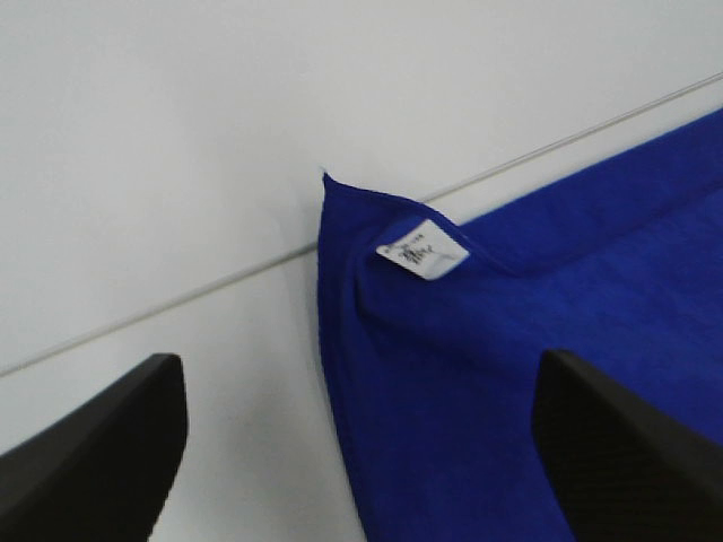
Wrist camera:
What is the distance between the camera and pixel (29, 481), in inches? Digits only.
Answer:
2.8
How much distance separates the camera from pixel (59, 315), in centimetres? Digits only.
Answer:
25.5
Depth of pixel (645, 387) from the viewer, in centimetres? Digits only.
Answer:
24.0
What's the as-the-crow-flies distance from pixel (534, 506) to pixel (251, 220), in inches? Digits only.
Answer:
7.0
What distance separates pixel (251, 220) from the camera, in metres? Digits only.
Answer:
0.274
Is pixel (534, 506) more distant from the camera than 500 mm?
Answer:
no
